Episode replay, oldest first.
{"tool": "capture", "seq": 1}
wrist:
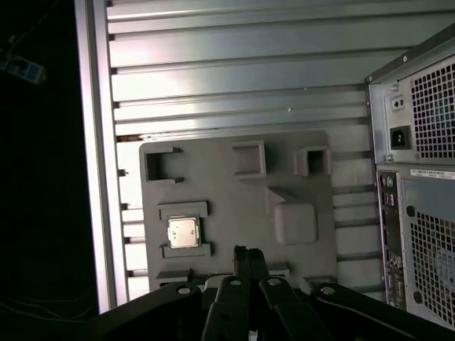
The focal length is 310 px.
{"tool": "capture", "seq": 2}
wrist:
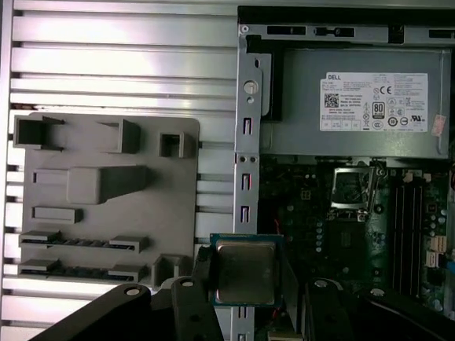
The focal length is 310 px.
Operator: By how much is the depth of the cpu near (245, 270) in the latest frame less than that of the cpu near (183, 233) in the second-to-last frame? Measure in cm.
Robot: 18.7 cm
